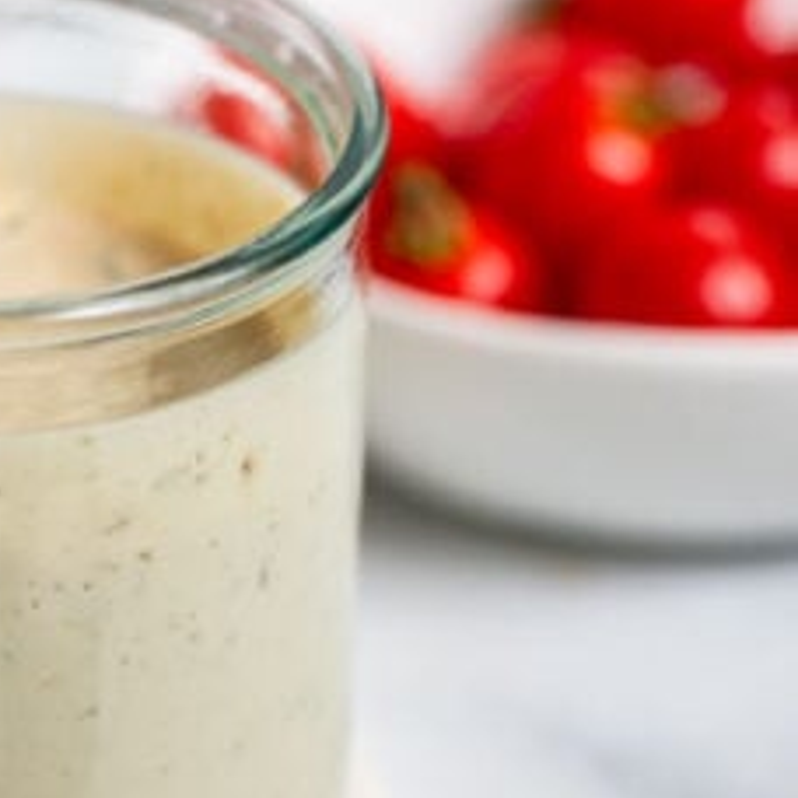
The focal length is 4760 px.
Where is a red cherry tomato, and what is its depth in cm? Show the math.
Location: (572, 148)
Endpoints: (488, 204), (659, 85)
Size in pixels = sqrt((659 - 488)**2 + (204 - 85)**2) = 208 px
Real size ~ 2.3 cm
Depth = focal length * real size / size in pixels = 4760 * 2.3 / 208 = 52.6 cm
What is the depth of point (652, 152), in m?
0.539
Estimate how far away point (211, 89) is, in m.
0.449
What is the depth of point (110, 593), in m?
0.405
